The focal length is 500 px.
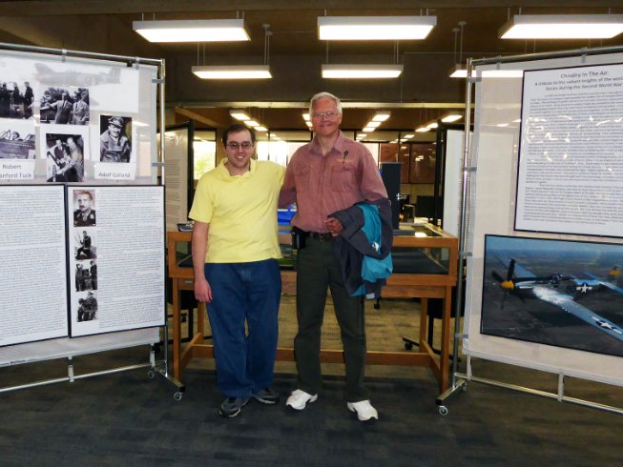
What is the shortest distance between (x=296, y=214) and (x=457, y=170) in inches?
74.4

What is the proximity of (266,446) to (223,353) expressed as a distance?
1.85 ft

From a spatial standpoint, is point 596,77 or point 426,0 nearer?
point 596,77

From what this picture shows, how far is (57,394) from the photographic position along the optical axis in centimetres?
304

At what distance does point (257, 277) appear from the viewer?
273 cm

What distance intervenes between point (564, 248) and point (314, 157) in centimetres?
139

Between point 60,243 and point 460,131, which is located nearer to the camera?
point 60,243

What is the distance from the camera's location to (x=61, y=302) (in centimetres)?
281

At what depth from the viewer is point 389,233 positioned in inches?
105

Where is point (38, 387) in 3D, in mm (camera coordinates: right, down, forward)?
(-1760, 994, 3146)

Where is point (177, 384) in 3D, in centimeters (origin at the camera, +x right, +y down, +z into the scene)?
(-84, 95, 308)

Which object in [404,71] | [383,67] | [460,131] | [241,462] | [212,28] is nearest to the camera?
[241,462]

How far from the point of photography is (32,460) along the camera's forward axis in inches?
90.5

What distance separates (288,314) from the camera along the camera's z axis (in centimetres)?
513

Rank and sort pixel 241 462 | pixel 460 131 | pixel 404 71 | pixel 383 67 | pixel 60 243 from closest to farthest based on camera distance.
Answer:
pixel 241 462
pixel 60 243
pixel 460 131
pixel 383 67
pixel 404 71

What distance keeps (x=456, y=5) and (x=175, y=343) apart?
12.8 feet

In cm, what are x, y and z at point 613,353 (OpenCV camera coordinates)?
(153, 61, 258)

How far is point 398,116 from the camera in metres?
12.2

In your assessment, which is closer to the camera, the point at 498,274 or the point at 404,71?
the point at 498,274

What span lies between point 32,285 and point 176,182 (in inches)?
70.8

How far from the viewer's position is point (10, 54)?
8.44ft

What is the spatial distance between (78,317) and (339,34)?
3.74 m

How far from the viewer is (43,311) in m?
2.76
